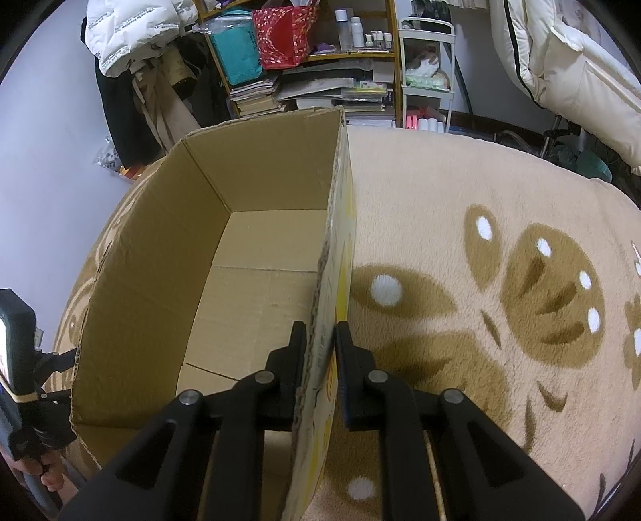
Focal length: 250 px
> If I drew a straight line from the surface at column 259, row 351 to the surface at column 194, row 191, how long would it be?
A: 15.1 cm B: 22.2 cm
A
> For this image, determine the depth of the surface at column 134, row 297.
A: 43.8 cm B: 13.9 cm C: 24.6 cm
B
> What's the depth of the surface at column 363, row 372 in this frame?
A: 7.9 cm B: 4.6 cm
A
> How far are the surface at column 140, row 312 and the surface at column 317, row 362 from each other?
A: 14.5 cm B: 10.1 cm
A
